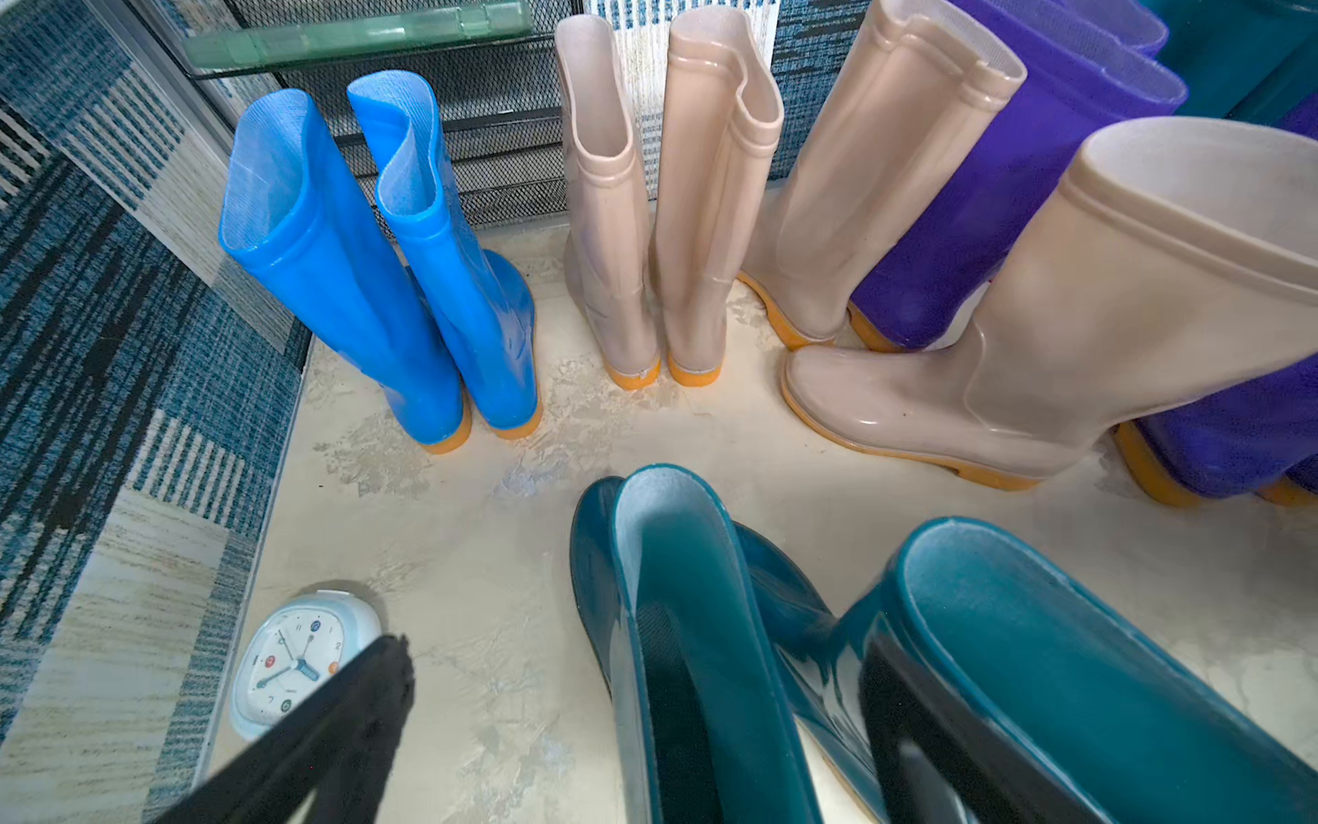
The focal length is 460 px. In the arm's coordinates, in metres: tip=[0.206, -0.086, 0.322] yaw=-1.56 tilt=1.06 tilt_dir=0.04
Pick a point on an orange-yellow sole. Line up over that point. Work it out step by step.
Orange-yellow sole: at (977, 473)
Spot straight below the gripper: (659, 712)
Gap right in the image: about 0.291 m
Gap up in the image: about 0.167 m
Image right, in the arm's axes = (cos(yaw), sin(yaw)) = (cos(-1.56), sin(-1.56)) = (0.011, -1.000)
Image up, in the arm's axes = (-sin(yaw), cos(yaw)) = (1.000, 0.011)
Move = gap right * image right + gap up * image up = 0.291 * (0.011, -1.000) + 0.167 * (1.000, 0.011) = (0.170, -0.289) m
Target = tip + move = (0.206, -0.086) + (0.170, -0.289) = (0.376, -0.375) m
Length of the move = sqrt(0.170^2 + (-0.289)^2) = 0.335 m
Lined up already (within 0.02 m)? 0.335 >= 0.02, so no
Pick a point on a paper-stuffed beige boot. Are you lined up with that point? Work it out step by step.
Paper-stuffed beige boot: at (931, 75)
Spot straight below the gripper: (659, 712)
Gap right in the image: about 0.208 m
Gap up in the image: about 0.346 m
Image right, in the arm's axes = (cos(yaw), sin(yaw)) = (cos(-1.56), sin(-1.56)) = (0.011, -1.000)
Image up, in the arm's axes = (-sin(yaw), cos(yaw)) = (1.000, 0.011)
Move = gap right * image right + gap up * image up = 0.208 * (0.011, -1.000) + 0.346 * (1.000, 0.011) = (0.348, -0.204) m
Target = tip + move = (0.206, -0.086) + (0.348, -0.204) = (0.554, -0.290) m
Length of the move = sqrt(0.348^2 + (-0.204)^2) = 0.403 m
Lined up (within 0.02 m)? 0.403 >= 0.02, so no
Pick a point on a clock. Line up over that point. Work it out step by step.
Clock: at (322, 627)
Spot straight below the gripper: (659, 712)
Gap right in the image: about -0.267 m
Gap up in the image: about 0.055 m
Image right, in the arm's axes = (cos(yaw), sin(yaw)) = (cos(-1.56), sin(-1.56)) = (0.011, -1.000)
Image up, in the arm's axes = (-sin(yaw), cos(yaw)) = (1.000, 0.011)
Move = gap right * image right + gap up * image up = -0.267 * (0.011, -1.000) + 0.055 * (1.000, 0.011) = (0.052, 0.268) m
Target = tip + move = (0.206, -0.086) + (0.052, 0.268) = (0.258, 0.182) m
Length of the move = sqrt(0.052^2 + 0.268^2) = 0.273 m
Lined up already (within 0.02 m)? 0.273 >= 0.02, so no
